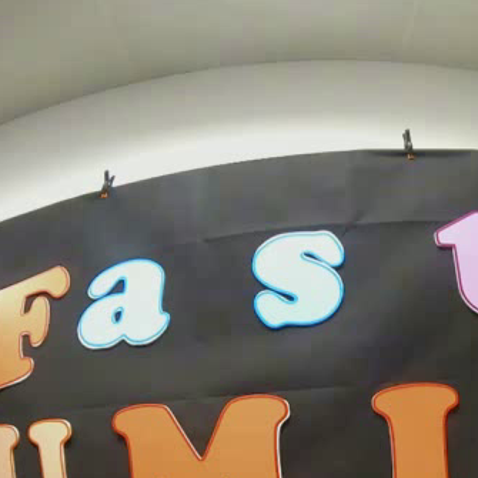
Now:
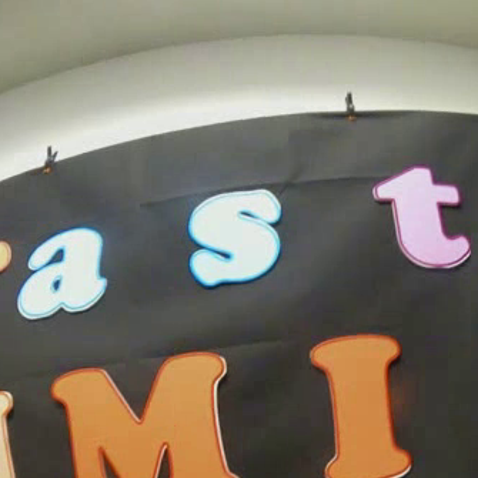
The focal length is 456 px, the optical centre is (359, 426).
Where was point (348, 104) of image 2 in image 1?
[406, 142]
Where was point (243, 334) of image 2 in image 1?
[306, 378]
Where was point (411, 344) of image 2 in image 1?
[469, 392]
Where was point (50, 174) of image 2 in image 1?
[108, 200]
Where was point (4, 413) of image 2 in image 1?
[62, 440]
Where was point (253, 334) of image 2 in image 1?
[316, 379]
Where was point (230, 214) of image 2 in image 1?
[293, 255]
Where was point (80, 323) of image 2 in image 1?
[142, 356]
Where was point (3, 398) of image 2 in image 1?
[61, 426]
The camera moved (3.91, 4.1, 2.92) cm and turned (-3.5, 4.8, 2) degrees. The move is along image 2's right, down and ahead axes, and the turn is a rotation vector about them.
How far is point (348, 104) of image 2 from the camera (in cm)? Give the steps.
In image 1: (406, 142)
Lens distortion: too large to triangulate
Depth ≈ 93.5 cm
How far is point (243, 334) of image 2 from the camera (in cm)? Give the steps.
In image 1: (306, 378)
Lens distortion: too large to triangulate
Depth ≈ 80.3 cm
